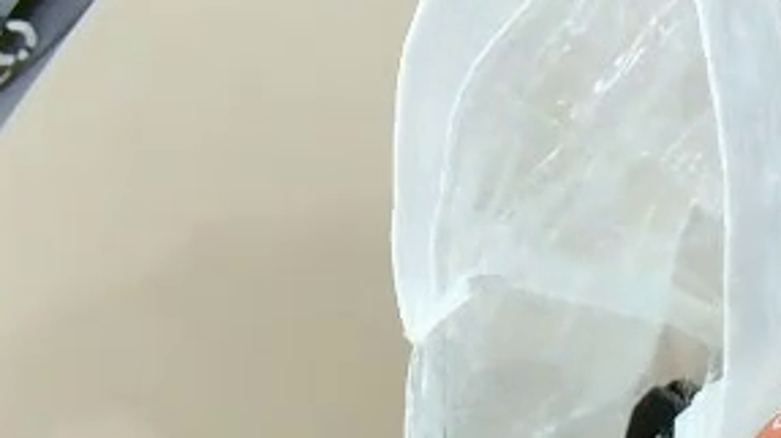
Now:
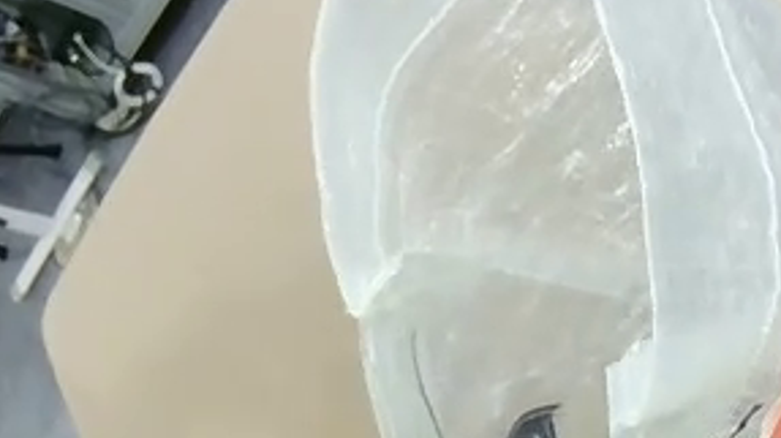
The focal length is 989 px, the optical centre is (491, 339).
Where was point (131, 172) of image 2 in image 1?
[11, 137]
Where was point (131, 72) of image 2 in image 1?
[6, 29]
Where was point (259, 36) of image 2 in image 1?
[158, 4]
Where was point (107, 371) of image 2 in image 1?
out of view
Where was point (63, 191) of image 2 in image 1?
out of view
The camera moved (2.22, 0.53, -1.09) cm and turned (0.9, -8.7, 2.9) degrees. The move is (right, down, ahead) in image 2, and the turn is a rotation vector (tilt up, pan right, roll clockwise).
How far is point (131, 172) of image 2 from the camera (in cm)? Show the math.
Match in image 1: (11, 137)
Lens distortion: too large to triangulate
Depth ≈ 73.4 cm
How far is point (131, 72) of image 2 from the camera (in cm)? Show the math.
Match in image 1: (6, 29)
Lens distortion: too large to triangulate
Depth ≈ 229.4 cm
